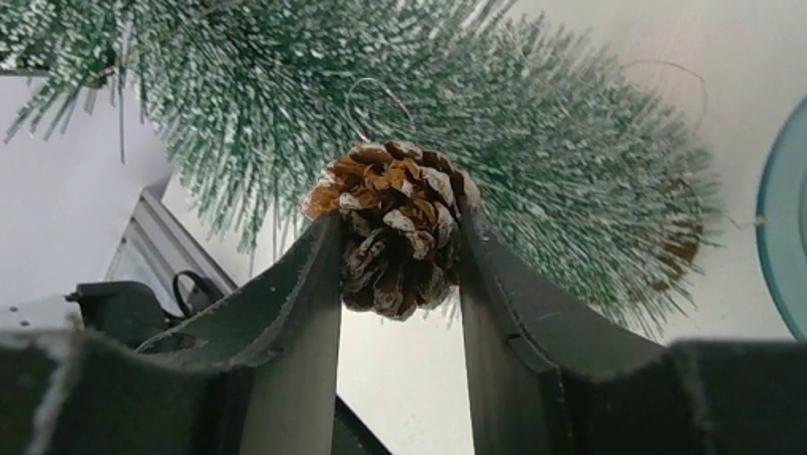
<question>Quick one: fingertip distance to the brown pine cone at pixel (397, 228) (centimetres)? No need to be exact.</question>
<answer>1</answer>
